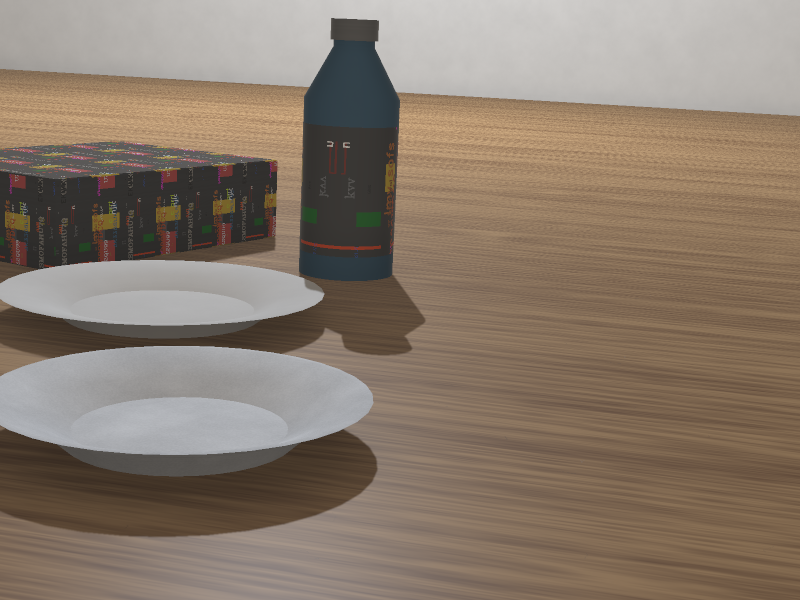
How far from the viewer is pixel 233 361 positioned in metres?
0.548

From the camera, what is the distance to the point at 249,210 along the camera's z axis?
3.070 ft

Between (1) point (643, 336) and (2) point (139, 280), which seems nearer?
(1) point (643, 336)

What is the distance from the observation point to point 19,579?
1.186ft

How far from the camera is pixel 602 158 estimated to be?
173.2 cm

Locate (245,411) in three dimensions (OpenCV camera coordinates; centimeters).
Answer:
(-6.2, 4.4, 51.4)

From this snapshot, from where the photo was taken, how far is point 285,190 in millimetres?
1241

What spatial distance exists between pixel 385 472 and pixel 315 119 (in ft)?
1.249

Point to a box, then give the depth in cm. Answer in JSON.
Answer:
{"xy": [128, 202], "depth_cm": 83.4}

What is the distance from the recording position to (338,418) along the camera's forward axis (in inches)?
18.74

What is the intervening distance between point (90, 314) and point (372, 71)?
0.243 metres

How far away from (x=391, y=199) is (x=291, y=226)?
0.218 m

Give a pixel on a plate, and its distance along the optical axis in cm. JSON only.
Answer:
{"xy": [179, 407], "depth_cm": 51.5}

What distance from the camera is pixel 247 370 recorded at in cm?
54.2

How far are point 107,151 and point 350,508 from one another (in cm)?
59.4

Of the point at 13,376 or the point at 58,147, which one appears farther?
the point at 58,147

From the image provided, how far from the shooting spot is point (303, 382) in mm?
527

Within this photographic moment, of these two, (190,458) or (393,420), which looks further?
(393,420)

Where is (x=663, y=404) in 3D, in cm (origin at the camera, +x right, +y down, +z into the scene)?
(11.6, 4.6, 56.7)
